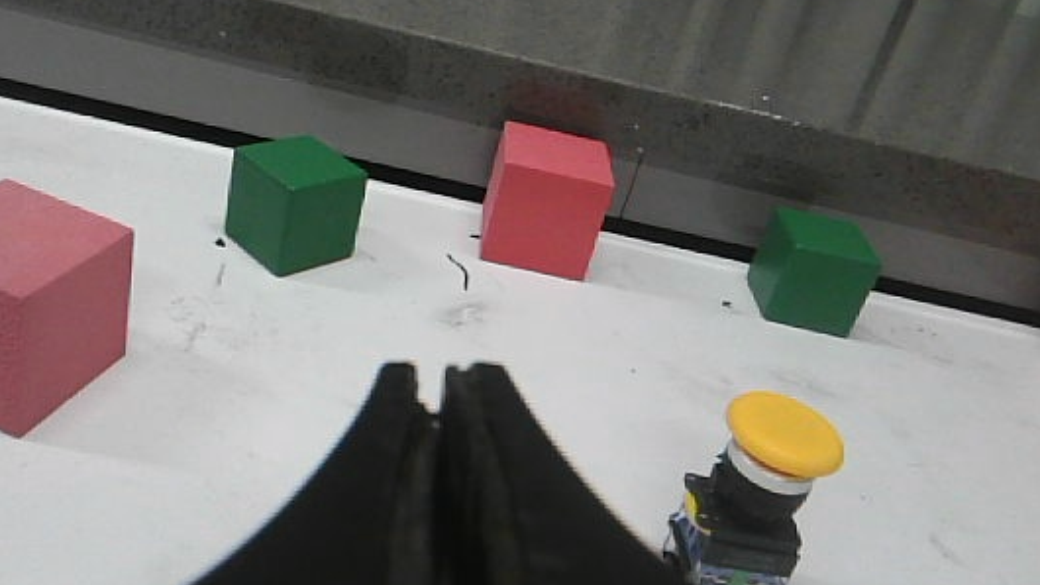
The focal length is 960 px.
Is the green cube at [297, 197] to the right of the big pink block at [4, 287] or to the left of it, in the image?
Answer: right
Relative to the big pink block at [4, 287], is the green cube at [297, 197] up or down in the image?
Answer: up
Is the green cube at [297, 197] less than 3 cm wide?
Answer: no
